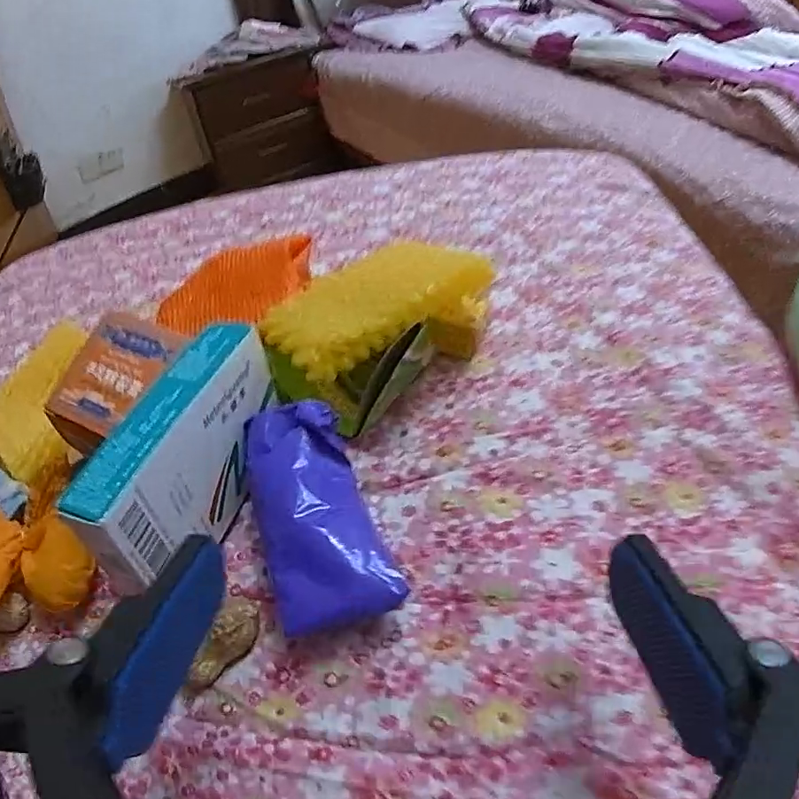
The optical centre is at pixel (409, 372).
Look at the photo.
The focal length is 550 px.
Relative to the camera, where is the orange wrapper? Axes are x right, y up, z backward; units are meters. (-0.142, -0.061, -0.151)
